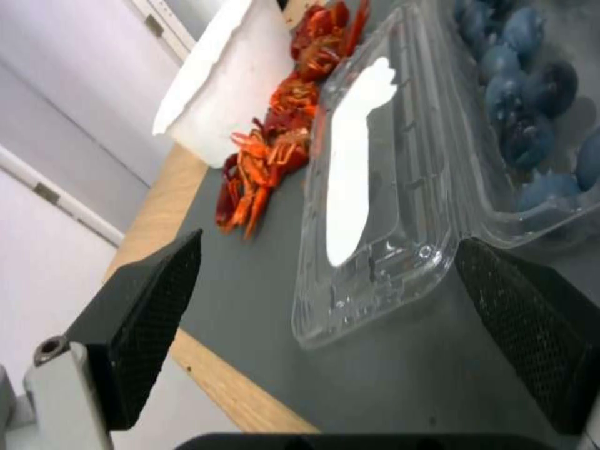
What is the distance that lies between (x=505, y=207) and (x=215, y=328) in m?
0.23

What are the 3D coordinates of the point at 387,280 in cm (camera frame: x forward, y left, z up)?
(16.9, -4.9, -2.2)

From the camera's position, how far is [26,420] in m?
0.06

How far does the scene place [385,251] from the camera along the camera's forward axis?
0.17m

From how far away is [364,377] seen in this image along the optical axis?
161 mm

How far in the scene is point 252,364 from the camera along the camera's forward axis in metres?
0.23

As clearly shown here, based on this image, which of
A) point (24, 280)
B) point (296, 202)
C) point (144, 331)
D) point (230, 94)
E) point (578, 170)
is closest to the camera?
point (144, 331)

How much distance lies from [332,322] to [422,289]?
5.7 cm

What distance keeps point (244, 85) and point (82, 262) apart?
0.56 m

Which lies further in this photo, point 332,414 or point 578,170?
point 332,414

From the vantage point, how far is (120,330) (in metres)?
0.07

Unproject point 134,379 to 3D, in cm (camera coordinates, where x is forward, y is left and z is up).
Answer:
(7.4, 4.1, -2.8)

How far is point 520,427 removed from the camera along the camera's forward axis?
4.39 inches

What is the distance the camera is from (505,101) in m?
0.14

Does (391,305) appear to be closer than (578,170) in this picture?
No

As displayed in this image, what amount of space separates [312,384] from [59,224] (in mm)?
713

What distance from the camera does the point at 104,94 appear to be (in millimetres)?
885

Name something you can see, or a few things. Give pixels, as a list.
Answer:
- white label (353, 169)
